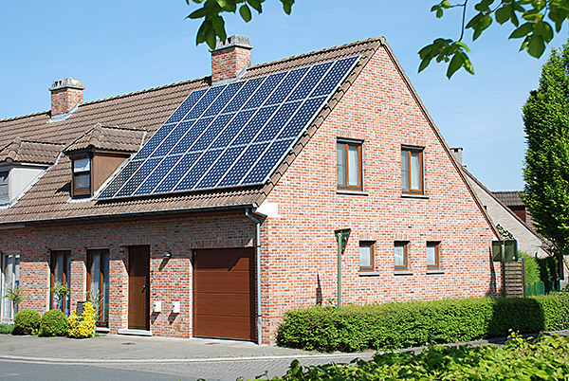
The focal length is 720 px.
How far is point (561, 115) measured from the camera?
30031 millimetres

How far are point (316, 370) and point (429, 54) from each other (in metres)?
3.05

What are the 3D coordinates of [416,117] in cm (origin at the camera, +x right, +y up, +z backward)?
(387, 215, -2119)

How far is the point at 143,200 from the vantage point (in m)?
19.3

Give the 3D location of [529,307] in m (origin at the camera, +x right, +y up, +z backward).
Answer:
(6.86, -3.28, -20.25)

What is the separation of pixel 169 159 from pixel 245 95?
10.2ft

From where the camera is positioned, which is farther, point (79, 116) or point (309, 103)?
point (79, 116)

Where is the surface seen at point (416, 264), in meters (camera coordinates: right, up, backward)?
(3.72, -2.09, -20.36)

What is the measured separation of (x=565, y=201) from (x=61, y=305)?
20.4 meters

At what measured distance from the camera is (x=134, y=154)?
72.8 feet

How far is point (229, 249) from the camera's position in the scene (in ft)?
58.3

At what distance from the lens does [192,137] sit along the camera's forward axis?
68.1 ft

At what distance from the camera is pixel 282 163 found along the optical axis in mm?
17188

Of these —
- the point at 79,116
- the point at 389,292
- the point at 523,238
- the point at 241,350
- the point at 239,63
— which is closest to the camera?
the point at 241,350

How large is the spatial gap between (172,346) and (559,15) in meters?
13.3

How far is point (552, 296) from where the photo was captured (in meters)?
21.6

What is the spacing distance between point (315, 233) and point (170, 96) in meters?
9.48

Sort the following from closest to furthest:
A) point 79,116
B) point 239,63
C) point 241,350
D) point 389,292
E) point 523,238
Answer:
point 241,350 < point 389,292 < point 239,63 < point 79,116 < point 523,238

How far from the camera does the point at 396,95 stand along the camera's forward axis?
20641mm

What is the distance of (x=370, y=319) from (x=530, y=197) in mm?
17671

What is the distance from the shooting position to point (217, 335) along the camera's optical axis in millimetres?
17891

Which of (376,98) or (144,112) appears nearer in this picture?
(376,98)

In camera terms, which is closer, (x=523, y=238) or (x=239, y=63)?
(x=239, y=63)
